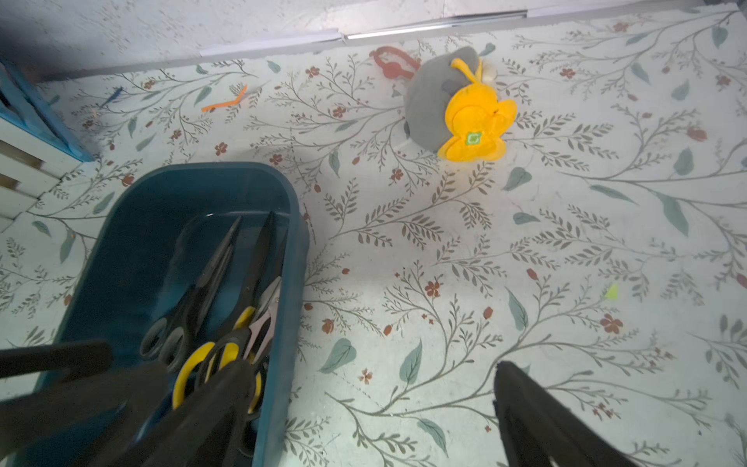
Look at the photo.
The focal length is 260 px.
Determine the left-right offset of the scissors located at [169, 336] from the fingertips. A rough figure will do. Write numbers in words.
Left by seventeen centimetres
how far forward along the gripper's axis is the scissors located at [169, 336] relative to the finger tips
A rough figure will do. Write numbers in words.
Ten centimetres
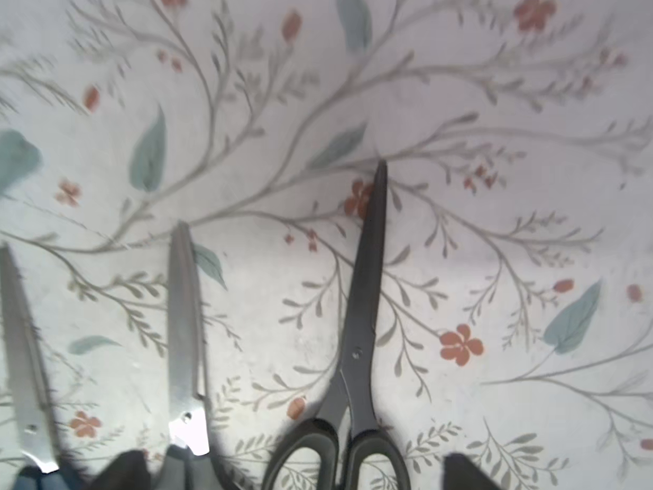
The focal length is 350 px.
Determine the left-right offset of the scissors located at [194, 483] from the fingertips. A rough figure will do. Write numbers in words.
Left by five centimetres
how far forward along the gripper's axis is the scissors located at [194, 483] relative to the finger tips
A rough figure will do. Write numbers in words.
Five centimetres
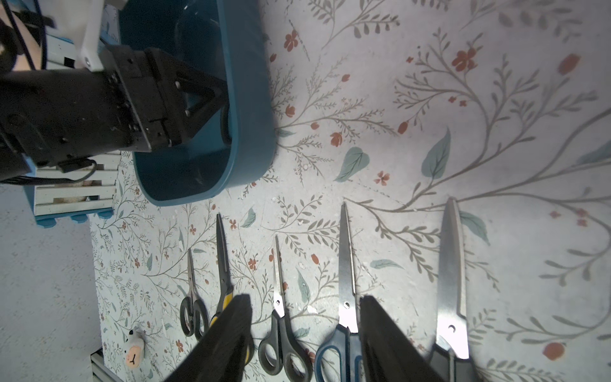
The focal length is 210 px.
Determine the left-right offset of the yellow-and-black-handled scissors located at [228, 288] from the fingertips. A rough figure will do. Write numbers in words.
Left by nine centimetres
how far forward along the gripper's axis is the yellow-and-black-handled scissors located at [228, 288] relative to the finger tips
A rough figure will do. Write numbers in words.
Twelve centimetres
